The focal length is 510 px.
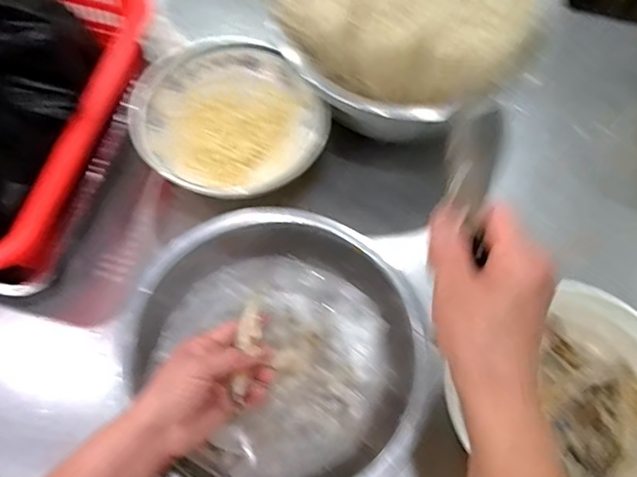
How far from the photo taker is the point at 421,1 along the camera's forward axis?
589mm

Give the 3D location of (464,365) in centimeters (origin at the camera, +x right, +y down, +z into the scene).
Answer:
(8.2, 7.3, 29.3)

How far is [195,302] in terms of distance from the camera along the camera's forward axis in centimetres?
52.0

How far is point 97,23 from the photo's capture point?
666 millimetres

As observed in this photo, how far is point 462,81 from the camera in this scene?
1.934ft

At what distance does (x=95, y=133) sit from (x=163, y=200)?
0.111 metres

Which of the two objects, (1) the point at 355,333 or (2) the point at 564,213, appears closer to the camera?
(1) the point at 355,333

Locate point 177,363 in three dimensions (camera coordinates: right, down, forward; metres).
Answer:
(-0.117, 0.104, 0.407)

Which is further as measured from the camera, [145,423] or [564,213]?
[564,213]

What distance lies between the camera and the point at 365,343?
1.684 ft

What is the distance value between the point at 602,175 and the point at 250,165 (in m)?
0.437

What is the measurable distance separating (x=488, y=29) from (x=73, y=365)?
2.306 ft

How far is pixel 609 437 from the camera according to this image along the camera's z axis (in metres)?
0.467

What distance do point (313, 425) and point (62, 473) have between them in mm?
211

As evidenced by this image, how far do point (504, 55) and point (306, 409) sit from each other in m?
0.430

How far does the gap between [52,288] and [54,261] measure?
3.1cm

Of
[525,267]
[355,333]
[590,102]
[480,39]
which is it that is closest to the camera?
[525,267]

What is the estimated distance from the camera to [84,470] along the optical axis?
34.9cm

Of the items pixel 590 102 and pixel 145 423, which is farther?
pixel 590 102

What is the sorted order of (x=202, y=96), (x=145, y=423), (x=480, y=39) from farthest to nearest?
(x=202, y=96) → (x=480, y=39) → (x=145, y=423)

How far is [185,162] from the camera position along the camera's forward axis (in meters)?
0.630

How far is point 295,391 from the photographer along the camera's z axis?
49.8 cm

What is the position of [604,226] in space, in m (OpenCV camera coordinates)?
(0.338, -0.012, 0.641)
